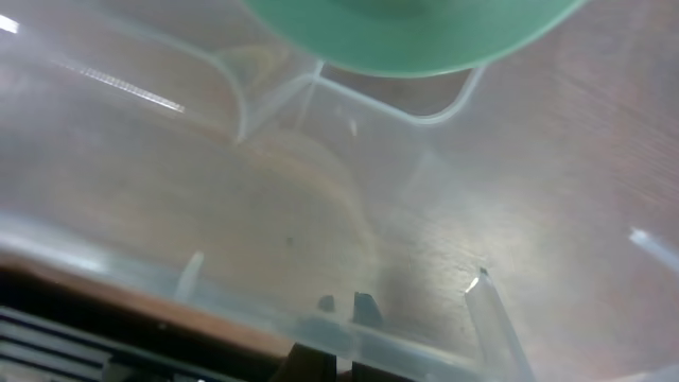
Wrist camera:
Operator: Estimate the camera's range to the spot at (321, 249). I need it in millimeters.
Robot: About 209 mm.
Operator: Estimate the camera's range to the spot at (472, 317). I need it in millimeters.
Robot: About 229 mm.
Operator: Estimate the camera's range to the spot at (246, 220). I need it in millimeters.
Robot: About 202 mm.
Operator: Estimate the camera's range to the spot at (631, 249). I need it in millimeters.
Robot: About 203 mm.
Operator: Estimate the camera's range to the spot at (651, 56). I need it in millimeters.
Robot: About 158 mm.
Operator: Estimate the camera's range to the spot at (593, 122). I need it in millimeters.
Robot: About 172 mm.
